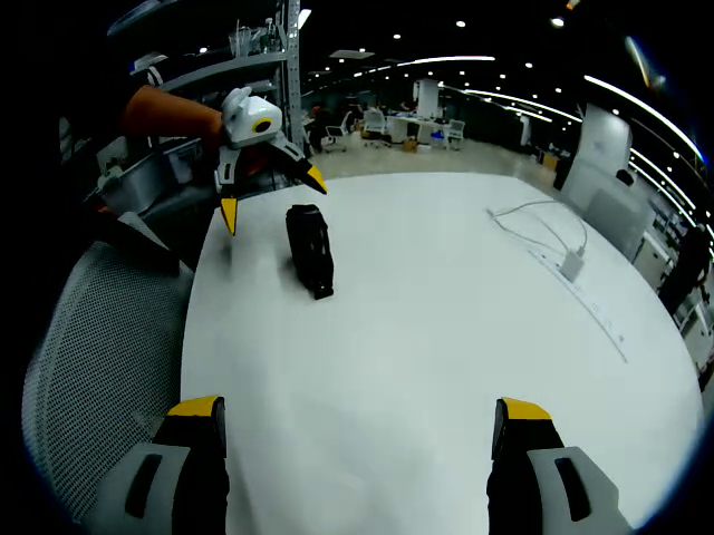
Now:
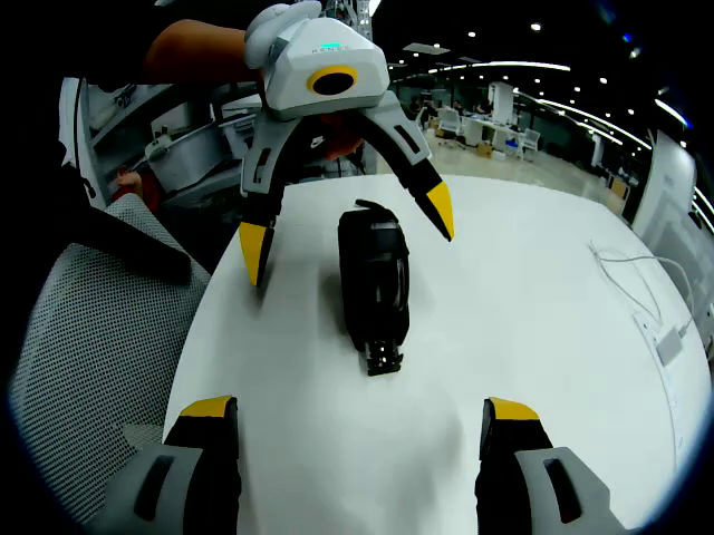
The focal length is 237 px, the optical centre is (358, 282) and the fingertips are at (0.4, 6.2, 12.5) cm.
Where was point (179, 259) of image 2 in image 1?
[171, 257]
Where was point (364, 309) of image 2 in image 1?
[308, 257]
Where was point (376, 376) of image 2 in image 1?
[319, 299]
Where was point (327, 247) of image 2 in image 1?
[278, 237]
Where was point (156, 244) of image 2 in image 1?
[154, 244]
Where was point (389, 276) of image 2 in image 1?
[316, 237]
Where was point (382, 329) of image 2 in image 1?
[319, 268]
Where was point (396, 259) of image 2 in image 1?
[319, 229]
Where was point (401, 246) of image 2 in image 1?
[321, 222]
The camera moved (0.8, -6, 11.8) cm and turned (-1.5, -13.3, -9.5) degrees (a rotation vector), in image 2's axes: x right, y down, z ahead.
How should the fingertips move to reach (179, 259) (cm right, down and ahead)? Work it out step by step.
In image 1: (171, 257)
Lens distortion: too large to triangulate
Depth ≈ 22.7 cm
Right of the camera ≈ -21.9 cm
Down from the camera ≈ -2.9 cm
Offset = (right, down, depth) - fingertips = (-21.9, -2.9, 22.7) - (0.4, 6.2, 12.5) = (-22.3, -9.1, 10.2) cm
Is that point where the fingertips would close? no
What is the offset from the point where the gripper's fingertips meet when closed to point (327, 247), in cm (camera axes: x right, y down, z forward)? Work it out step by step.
In image 1: (278, 237)
Lens distortion: too large to triangulate
Depth ≈ 26.9 cm
Right of the camera = (x - centre x) × depth / focal length = (327 - 358) × 26.9 / 237 = -3.5 cm
Down from the camera = (y - centre y) × depth / focal length = (247 - 282) × 26.9 / 237 = -4.0 cm
Offset = (right, down, depth) - fingertips = (-3.5, -4.0, 26.9) - (0.4, 6.2, 12.5) = (-3.9, -10.2, 14.4) cm
Is that point where the fingertips would close? no
